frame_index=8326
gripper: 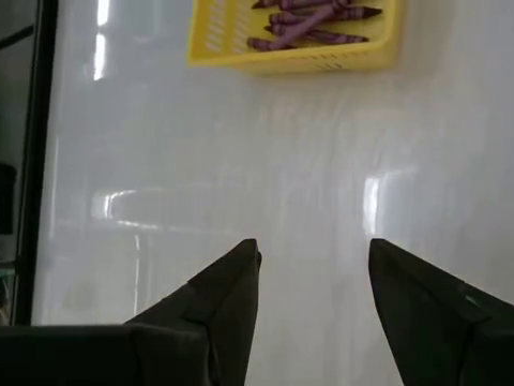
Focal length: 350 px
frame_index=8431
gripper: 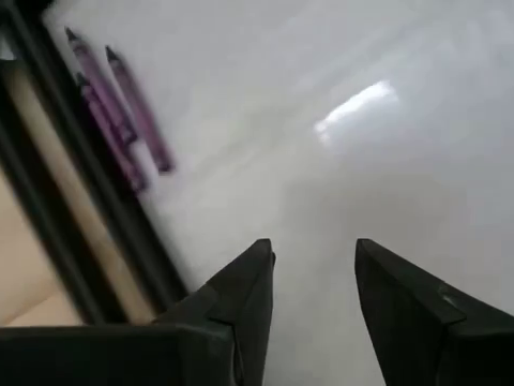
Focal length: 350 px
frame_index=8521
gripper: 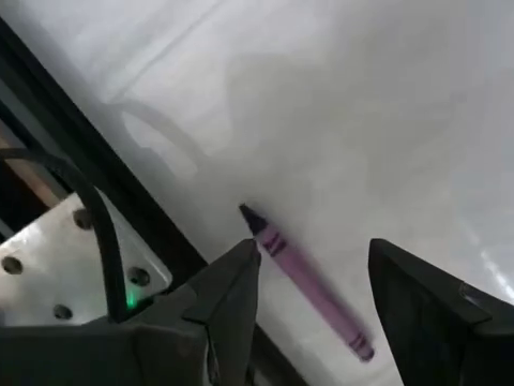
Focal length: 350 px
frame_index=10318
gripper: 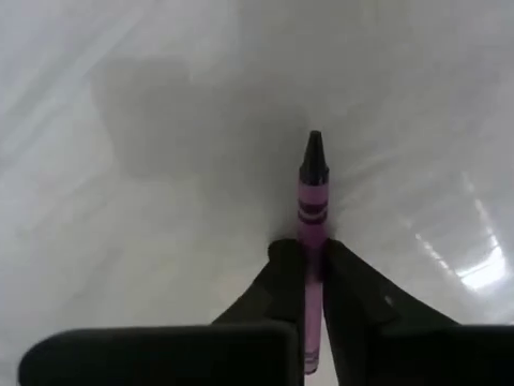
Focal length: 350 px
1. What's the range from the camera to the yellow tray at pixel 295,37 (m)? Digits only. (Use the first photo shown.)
0.254
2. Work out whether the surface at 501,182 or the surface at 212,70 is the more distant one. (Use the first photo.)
surface at 212,70
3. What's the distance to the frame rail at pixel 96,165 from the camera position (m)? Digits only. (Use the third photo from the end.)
0.228
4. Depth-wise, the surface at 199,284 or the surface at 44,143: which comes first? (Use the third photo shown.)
surface at 199,284
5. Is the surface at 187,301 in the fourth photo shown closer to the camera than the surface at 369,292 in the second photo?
no
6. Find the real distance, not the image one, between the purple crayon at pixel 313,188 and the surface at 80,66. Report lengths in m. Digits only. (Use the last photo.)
0.062
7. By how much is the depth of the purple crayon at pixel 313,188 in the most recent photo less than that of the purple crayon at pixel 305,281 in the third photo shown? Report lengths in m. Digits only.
0.054
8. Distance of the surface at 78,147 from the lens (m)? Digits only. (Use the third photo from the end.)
0.230
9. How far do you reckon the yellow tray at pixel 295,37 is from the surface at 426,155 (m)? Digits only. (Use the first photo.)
0.128
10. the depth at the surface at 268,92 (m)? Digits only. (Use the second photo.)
0.205
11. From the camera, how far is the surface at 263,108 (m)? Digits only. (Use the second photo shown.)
0.206
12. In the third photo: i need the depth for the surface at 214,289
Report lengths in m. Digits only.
0.073
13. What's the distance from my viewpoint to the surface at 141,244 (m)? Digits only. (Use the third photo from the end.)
0.225
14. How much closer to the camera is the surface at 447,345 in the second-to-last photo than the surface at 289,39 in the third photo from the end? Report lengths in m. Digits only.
0.137
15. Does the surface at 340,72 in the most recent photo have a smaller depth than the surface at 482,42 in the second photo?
yes
